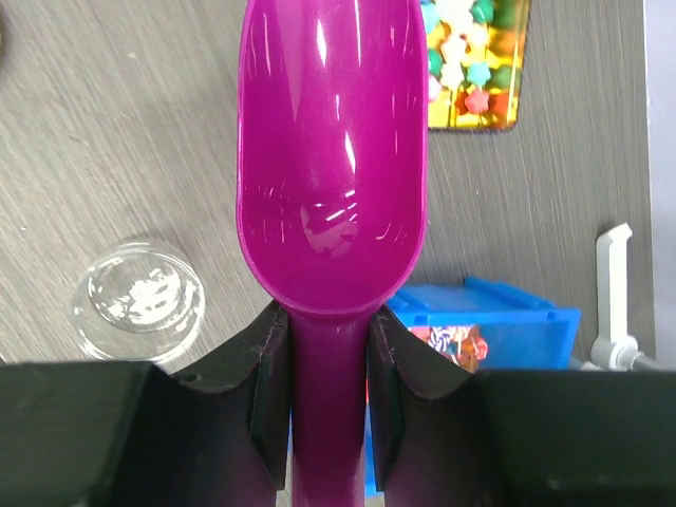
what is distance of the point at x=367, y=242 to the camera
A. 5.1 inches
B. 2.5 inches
A.
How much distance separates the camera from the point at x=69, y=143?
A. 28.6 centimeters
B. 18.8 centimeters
A.
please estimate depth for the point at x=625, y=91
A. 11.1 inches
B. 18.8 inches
B.
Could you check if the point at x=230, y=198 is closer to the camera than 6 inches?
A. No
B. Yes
A.
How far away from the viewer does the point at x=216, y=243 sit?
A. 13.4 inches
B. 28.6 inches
A.
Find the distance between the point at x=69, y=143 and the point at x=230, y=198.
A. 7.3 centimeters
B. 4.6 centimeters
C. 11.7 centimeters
C.
